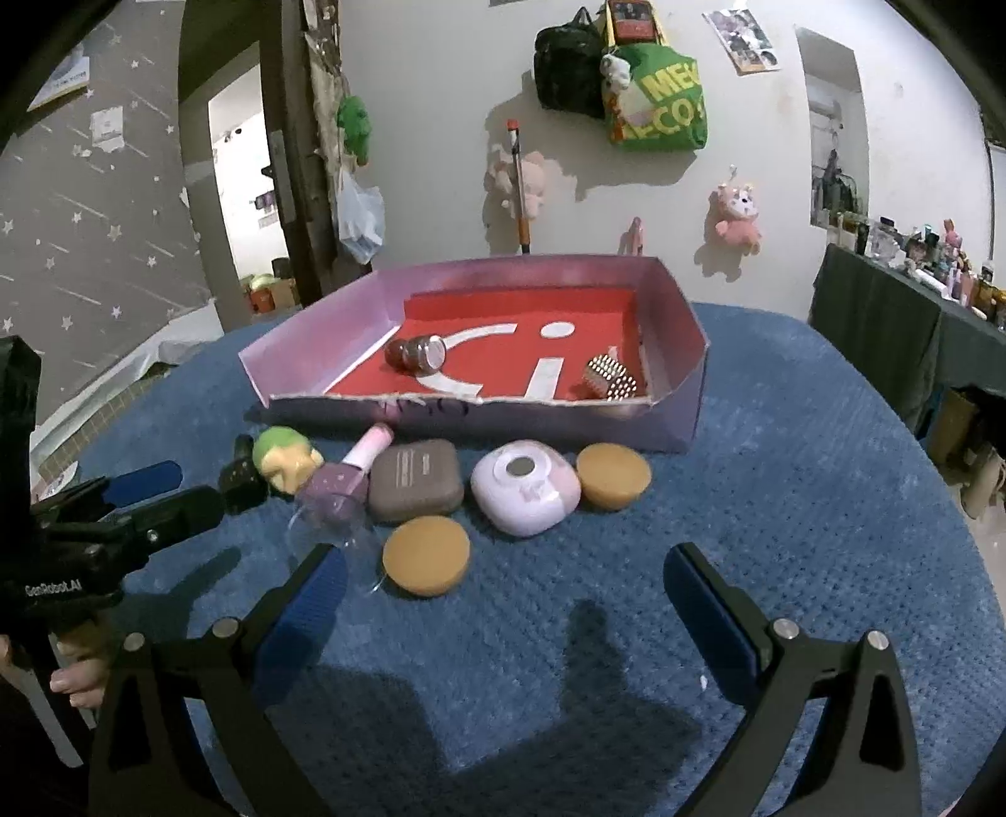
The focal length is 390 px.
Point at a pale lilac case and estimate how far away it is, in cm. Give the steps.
Position in the image: (525, 494)
Endpoints: (480, 510), (570, 465)
Size in the image = √((570 − 480)² + (510 − 465)²) = 101 px
Physical size ≈ 4.6 cm
Distance = focal length × physical size / size in the image = 390 × 4.6 / 101 = 17.8 cm
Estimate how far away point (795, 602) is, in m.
0.118
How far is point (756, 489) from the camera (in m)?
0.173
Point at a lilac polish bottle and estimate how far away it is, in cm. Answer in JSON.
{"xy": [342, 481], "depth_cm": 18.9}
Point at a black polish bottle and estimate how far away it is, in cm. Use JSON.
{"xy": [242, 477], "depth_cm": 20.0}
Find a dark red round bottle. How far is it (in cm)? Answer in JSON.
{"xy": [417, 352], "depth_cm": 30.7}
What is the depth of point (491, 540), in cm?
17.3
